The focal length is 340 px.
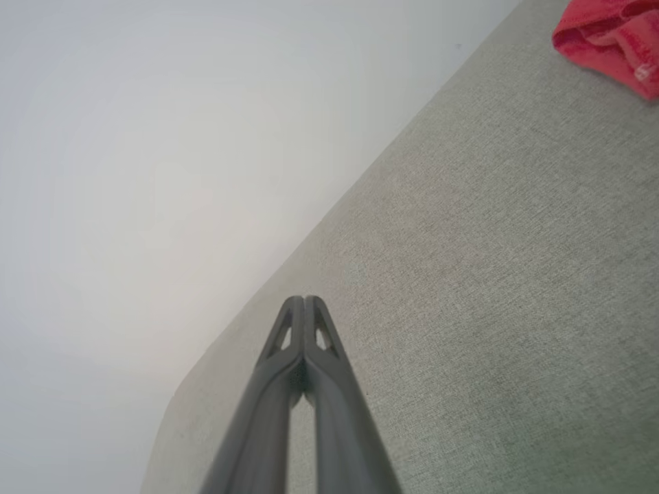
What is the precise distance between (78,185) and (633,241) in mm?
589

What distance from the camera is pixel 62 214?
1.567 feet

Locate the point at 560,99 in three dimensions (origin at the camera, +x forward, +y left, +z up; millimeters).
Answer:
(230, -146, 94)

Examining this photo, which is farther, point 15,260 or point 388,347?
point 15,260

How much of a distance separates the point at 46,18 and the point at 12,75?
0.08m

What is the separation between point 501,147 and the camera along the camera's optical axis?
0.25m

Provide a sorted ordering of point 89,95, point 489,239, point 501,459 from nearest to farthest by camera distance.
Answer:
point 501,459
point 489,239
point 89,95

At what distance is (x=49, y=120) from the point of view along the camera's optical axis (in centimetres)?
41.8

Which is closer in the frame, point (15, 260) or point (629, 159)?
point (629, 159)

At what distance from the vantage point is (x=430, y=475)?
0.17m

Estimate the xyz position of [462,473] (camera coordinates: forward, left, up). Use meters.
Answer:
(0.157, -0.063, -0.108)

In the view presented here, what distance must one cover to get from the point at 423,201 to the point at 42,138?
492 mm

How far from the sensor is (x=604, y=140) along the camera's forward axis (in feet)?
0.62

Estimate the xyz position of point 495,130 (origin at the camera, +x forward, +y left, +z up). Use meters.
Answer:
(0.266, -0.122, 0.086)

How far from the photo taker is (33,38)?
37.3 cm

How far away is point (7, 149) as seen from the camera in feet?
1.38

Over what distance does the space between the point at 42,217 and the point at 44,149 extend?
10.5 centimetres

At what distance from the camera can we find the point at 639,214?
6.26 inches

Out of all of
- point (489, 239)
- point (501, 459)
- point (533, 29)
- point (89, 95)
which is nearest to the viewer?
point (501, 459)

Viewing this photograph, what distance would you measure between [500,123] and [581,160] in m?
0.08

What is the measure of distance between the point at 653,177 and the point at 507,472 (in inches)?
5.84

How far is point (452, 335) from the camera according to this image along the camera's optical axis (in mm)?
196

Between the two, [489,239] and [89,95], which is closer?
[489,239]
